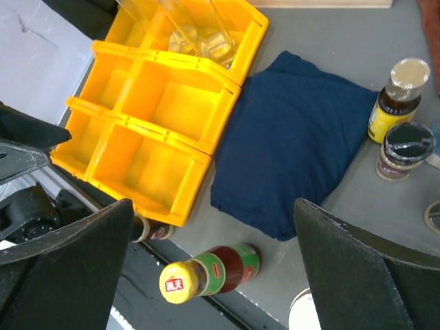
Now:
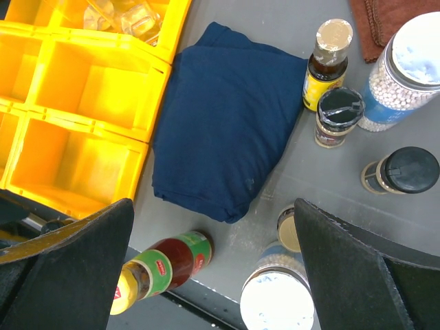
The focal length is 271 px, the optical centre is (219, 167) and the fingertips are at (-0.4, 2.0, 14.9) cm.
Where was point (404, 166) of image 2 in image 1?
out of view
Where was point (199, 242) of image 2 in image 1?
[249, 254]
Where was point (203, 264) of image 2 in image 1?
[250, 276]
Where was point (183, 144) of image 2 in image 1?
[245, 160]
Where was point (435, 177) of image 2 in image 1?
out of view
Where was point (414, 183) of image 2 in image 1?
out of view
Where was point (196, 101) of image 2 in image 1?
[260, 122]
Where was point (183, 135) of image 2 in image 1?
[246, 152]
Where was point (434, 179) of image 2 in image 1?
out of view
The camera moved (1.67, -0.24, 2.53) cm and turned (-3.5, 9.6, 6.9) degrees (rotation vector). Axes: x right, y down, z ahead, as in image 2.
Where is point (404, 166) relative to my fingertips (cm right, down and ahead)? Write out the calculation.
In image 1: out of view, so can't triangulate
Depth by eye ≈ 23.2 cm
Right of the camera ≈ 16.1 cm
Down from the camera ≈ -0.1 cm
From the fingertips = (right, down, depth) - fingertips = (16.1, -0.1, 23.2) - (-0.4, 2.0, 14.9) = (16.5, -2.1, 8.3) cm
Between the fingers? no
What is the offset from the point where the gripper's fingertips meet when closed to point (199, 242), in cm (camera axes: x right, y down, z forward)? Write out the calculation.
In image 1: (249, 254)
Lens distortion: small, but there's too little parallax to triangulate reliably
Depth by eye ≈ 33.3 cm
Right of the camera ≈ -2.6 cm
Down from the camera ≈ 9.3 cm
From the fingertips = (right, down, depth) - fingertips = (-2.6, 9.3, 33.3) - (-0.4, 2.0, 14.9) = (-2.2, 7.3, 18.4) cm
Between the fingers? no
